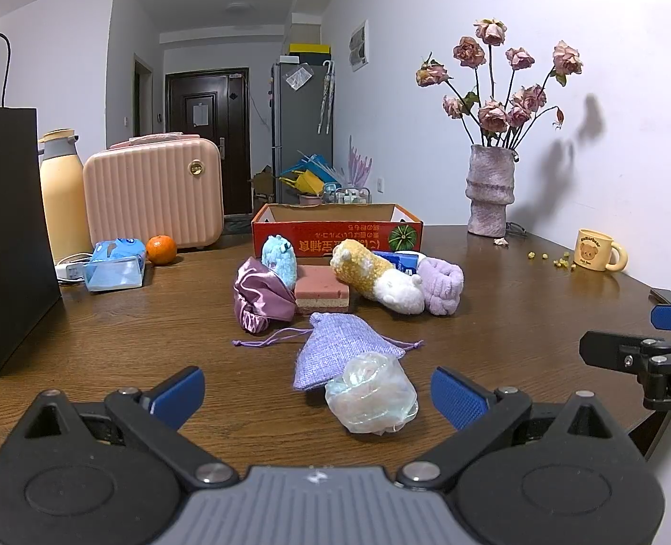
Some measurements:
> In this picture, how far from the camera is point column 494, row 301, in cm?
51.0 cm
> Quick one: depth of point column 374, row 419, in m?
0.242 m
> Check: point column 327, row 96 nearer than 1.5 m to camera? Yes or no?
no
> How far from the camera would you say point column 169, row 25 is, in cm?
336.1 cm
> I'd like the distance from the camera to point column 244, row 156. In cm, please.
477.1 cm
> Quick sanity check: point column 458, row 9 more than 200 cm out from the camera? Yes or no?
no
